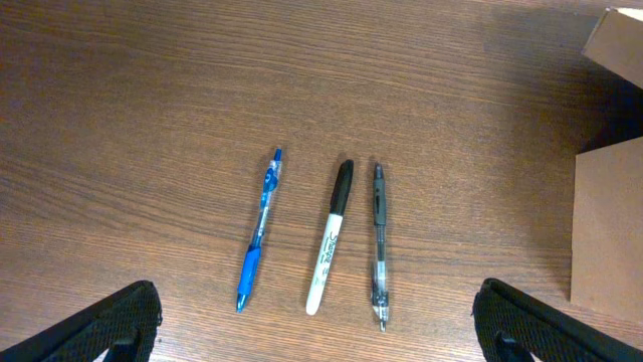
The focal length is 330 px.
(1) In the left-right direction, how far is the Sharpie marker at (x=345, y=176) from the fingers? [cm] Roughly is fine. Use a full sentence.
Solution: The side-to-side move that centers the gripper on the Sharpie marker at (x=345, y=176) is 2 cm right.
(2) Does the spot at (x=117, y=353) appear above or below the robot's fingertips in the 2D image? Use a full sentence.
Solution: In the 2D image, the spot at (x=117, y=353) is below the robot's fingertips.
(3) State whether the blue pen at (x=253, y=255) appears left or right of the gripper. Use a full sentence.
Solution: For alignment with the blue pen at (x=253, y=255), the direction of travel is left.
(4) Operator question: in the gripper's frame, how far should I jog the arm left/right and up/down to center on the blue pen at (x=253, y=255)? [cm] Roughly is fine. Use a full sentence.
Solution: To center the blue pen at (x=253, y=255) on the tool axis, the gripper moves 6 cm left and 11 cm down.
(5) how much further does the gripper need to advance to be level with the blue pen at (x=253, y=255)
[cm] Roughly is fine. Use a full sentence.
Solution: Projected onto the approach axis, the distance from the fingertips to the blue pen at (x=253, y=255) comes to 15 cm.
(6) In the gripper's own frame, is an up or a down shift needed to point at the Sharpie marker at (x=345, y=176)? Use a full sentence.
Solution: To aim directly at the Sharpie marker at (x=345, y=176), the end effector must shift, in its own frame, down.
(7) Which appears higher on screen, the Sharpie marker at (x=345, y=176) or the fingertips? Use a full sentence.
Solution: In the photo, the Sharpie marker at (x=345, y=176) appears higher than the fingertips.
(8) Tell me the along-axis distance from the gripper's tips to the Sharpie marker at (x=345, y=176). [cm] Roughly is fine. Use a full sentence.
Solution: The axial distance from the jaws to the Sharpie marker at (x=345, y=176) is 19 cm.
